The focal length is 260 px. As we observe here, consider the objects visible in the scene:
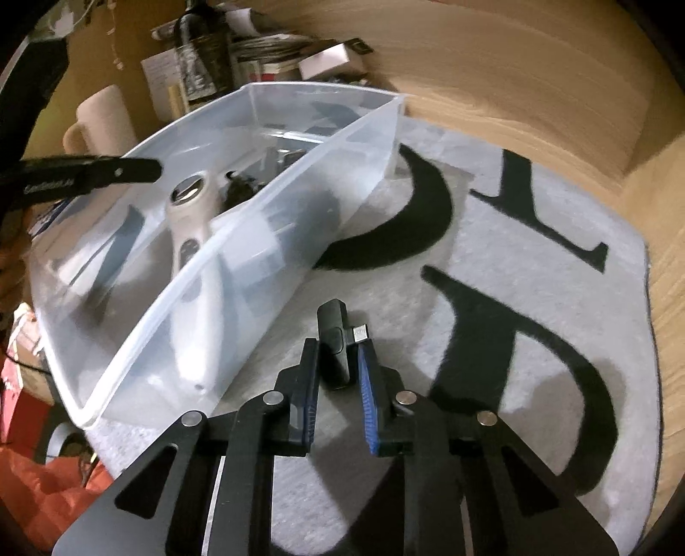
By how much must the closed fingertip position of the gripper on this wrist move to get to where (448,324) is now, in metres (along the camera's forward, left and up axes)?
(0.006, -0.061, 0.014)

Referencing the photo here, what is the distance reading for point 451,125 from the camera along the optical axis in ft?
1.027

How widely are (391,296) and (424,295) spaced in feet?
0.065

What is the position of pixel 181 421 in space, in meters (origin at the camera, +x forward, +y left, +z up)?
(0.062, 0.046, -0.041)

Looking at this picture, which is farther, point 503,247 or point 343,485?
point 503,247

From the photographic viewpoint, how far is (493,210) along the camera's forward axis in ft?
0.631

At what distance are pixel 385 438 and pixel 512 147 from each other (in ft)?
1.335

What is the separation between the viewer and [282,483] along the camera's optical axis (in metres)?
0.090

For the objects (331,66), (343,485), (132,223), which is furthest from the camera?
(331,66)

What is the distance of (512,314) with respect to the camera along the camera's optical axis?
0.136 metres

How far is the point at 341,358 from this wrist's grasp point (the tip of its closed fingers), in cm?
1.4

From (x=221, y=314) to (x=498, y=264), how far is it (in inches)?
6.72

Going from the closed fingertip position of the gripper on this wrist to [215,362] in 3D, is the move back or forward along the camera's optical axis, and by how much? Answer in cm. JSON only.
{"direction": "back", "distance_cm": 3.0}

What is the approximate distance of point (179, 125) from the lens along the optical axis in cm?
16.1

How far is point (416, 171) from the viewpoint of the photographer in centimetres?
22.1

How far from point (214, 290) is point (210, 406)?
6.6 centimetres

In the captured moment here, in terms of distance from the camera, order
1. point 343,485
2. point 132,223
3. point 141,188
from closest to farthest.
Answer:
point 343,485 → point 132,223 → point 141,188

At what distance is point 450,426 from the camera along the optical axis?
2.56 inches

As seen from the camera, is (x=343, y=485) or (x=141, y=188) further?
(x=141, y=188)

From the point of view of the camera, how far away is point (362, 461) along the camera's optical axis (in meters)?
0.096

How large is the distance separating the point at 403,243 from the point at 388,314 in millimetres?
55

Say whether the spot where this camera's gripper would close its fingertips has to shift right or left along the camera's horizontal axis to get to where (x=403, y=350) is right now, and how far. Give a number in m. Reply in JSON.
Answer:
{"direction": "right", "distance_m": 0.033}

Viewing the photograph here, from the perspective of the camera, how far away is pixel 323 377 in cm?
11.7

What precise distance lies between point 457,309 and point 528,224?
128 mm

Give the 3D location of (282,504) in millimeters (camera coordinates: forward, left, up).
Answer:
(84, 23, -96)

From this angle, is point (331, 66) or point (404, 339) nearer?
point (404, 339)

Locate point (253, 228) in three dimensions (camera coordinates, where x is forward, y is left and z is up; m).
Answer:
(0.088, 0.029, 0.019)
